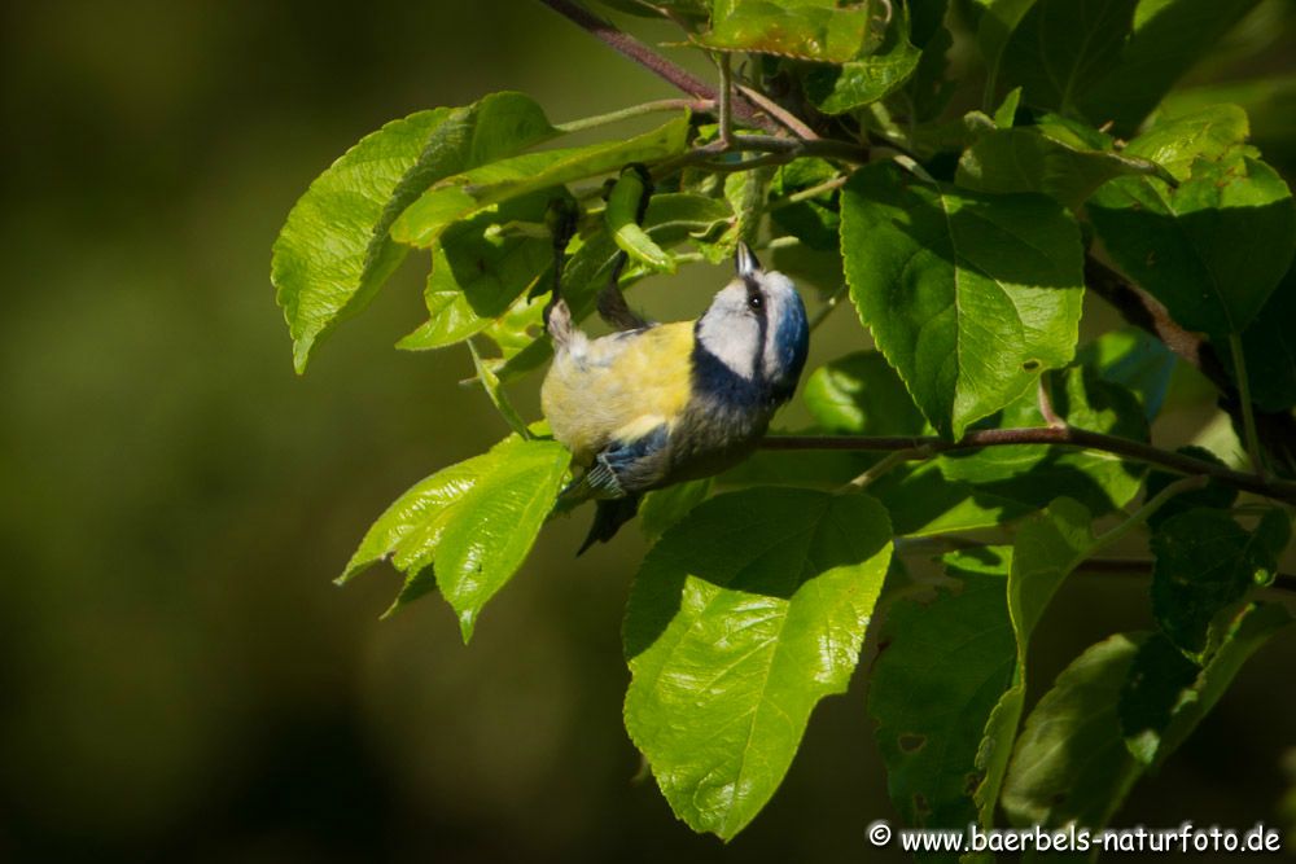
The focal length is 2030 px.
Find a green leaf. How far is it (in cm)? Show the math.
Location: (747, 641)
Edges: (671, 807), (811, 491)
Size in pixels = sqrt((811 - 671)^2 + (807 - 491)^2) = 346 px
True size ≈ 6.2 cm
Distance = focal length * true size / size in pixels = 2030 * 6.2 / 346 = 36.4 cm
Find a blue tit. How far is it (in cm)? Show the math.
Location: (673, 389)
Edges: (561, 498), (802, 303)
Size in pixels = sqrt((802 - 561)^2 + (498 - 303)^2) = 310 px
True size ≈ 6.7 cm
Distance = focal length * true size / size in pixels = 2030 * 6.7 / 310 = 43.9 cm
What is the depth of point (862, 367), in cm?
44.8
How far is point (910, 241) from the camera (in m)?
0.352
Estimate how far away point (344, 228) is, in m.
0.353
